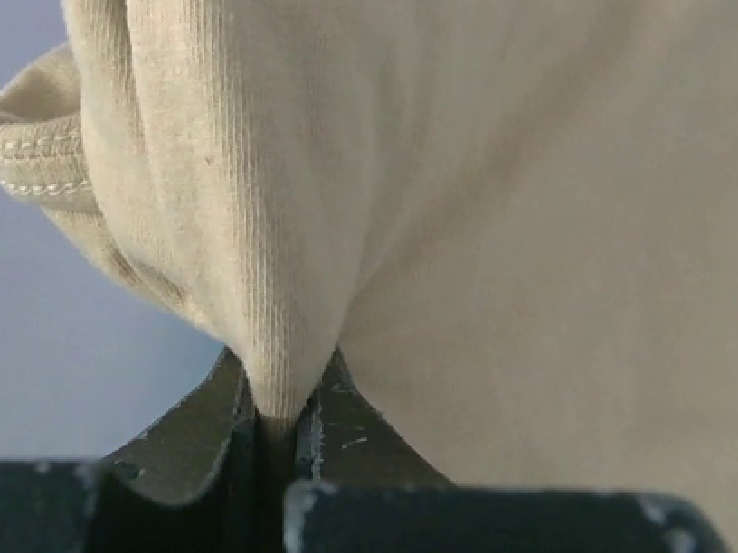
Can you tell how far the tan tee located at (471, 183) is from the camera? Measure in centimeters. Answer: The depth is 15.2 cm.
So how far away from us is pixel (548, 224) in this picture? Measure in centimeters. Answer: About 16.6 cm.
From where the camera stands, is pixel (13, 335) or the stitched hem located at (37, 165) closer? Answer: Pretty sure it's the stitched hem located at (37, 165).
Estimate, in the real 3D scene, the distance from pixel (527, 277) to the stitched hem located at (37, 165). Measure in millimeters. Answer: My estimate is 105 mm.
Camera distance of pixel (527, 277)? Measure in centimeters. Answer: 16.3 cm or so.
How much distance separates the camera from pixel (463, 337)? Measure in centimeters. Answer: 15.4 cm, roughly.
